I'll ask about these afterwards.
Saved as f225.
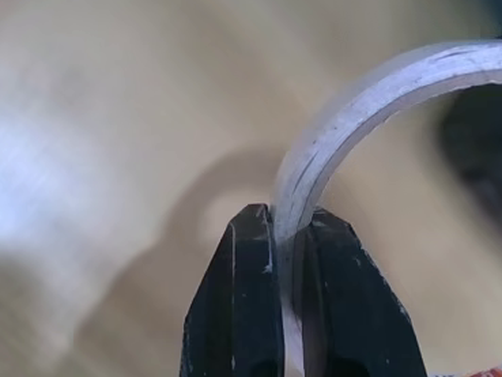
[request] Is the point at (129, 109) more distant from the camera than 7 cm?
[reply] Yep
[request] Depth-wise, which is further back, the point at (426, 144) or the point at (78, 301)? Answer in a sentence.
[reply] The point at (426, 144) is further.
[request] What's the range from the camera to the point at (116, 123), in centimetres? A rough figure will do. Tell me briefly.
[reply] Maybe 15 cm.
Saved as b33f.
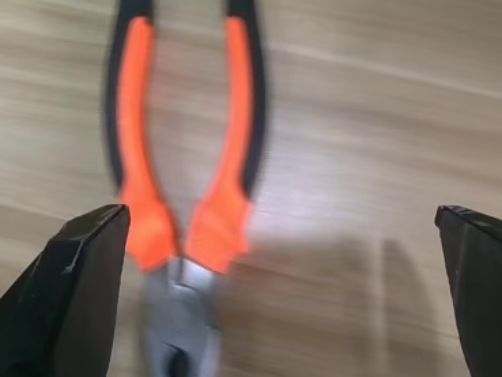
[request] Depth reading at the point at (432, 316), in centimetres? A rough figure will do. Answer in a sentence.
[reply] I'd say 18 cm.
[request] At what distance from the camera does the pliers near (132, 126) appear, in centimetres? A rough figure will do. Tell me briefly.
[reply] Approximately 19 cm.
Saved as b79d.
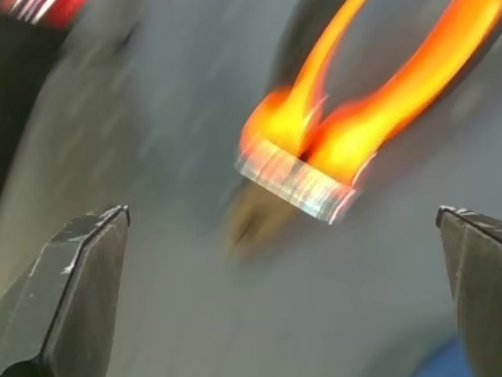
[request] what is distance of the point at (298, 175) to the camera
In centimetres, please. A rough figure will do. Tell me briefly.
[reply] 19 cm from the camera.
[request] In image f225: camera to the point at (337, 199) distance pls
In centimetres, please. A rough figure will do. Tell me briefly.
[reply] Close to 19 cm.
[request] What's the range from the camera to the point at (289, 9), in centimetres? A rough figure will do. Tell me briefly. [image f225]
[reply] Maybe 19 cm.
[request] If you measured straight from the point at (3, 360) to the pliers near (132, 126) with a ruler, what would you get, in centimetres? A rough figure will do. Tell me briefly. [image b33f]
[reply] Just about 12 cm.
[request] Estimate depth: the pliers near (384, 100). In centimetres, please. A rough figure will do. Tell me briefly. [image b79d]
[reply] Around 18 cm.
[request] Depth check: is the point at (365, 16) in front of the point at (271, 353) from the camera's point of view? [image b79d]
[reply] Yep
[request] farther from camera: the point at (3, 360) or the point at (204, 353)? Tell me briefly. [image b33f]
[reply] the point at (204, 353)
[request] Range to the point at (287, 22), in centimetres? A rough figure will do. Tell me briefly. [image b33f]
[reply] 20 cm, roughly.
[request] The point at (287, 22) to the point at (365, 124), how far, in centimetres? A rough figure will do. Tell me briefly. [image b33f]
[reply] About 5 cm, straight-line.
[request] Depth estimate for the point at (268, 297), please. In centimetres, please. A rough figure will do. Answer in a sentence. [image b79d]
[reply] Its depth is about 24 cm.
